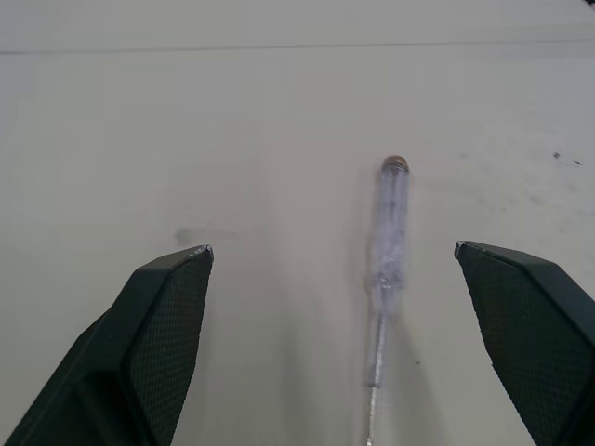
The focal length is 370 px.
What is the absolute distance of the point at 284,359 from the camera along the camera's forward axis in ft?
0.420

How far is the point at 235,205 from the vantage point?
0.555ft

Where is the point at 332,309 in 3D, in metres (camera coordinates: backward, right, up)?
(-0.140, 0.013, -0.033)

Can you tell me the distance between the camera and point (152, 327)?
6.4 cm

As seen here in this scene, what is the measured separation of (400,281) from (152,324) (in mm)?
108

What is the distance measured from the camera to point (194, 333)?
86 millimetres

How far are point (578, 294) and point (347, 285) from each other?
0.088m

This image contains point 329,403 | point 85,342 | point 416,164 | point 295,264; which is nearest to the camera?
point 85,342

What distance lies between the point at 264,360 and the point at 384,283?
0.056m

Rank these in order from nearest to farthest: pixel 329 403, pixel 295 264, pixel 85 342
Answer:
pixel 85 342 < pixel 329 403 < pixel 295 264

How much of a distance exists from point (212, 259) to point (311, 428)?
0.063m

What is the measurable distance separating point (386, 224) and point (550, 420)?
0.106 m

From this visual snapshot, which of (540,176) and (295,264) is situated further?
(540,176)

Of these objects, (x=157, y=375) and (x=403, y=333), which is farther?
(x=403, y=333)

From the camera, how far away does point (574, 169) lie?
7.96 inches

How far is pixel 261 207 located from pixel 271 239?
18 mm

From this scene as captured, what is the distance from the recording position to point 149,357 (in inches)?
2.46

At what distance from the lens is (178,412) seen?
2.91 inches

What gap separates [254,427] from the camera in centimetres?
11.3

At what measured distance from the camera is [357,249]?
0.514ft

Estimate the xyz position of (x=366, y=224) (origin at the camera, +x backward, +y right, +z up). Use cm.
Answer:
(-16.5, 3.0, -0.1)

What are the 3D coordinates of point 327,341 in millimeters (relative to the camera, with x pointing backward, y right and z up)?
(-133, 10, -43)
